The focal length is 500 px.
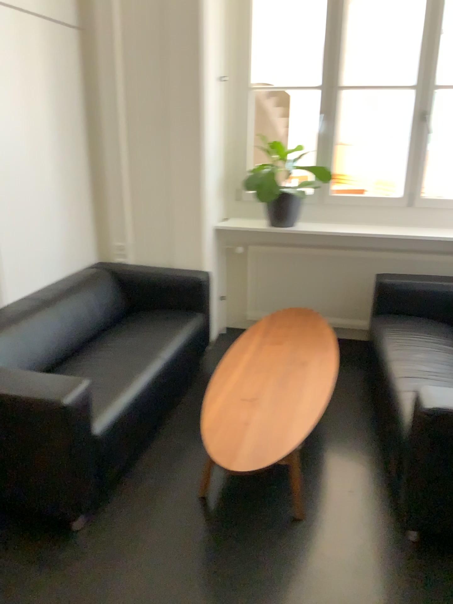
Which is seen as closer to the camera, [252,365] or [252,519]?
[252,519]

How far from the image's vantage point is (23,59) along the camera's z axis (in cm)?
260

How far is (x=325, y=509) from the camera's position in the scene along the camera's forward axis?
2.17 meters

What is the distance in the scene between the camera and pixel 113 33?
321 cm

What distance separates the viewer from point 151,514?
213 cm

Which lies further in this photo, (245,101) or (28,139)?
(245,101)

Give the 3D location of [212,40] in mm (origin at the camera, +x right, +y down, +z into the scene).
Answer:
(-81, -1568, 3096)

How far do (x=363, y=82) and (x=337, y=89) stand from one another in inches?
6.9

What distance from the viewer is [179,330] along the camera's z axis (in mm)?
2963

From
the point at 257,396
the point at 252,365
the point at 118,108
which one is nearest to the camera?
the point at 257,396

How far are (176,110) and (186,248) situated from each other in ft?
2.98

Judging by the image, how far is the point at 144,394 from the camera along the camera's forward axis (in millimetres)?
2361

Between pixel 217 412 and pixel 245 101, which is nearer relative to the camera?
pixel 217 412

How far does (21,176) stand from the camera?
8.73 ft

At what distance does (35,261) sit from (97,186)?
88 centimetres

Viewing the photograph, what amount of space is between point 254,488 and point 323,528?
1.19 feet

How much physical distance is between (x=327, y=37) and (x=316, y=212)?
1.16 m

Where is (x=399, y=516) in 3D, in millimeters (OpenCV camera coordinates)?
(733, 937, 2133)

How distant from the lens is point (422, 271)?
351 centimetres

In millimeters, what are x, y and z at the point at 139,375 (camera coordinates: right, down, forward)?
(-408, 377, 2381)

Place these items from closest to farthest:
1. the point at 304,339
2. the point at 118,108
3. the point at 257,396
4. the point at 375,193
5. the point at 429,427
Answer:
the point at 429,427 < the point at 257,396 < the point at 304,339 < the point at 118,108 < the point at 375,193

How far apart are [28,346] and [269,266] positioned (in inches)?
76.2

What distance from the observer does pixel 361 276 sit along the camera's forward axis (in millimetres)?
3648
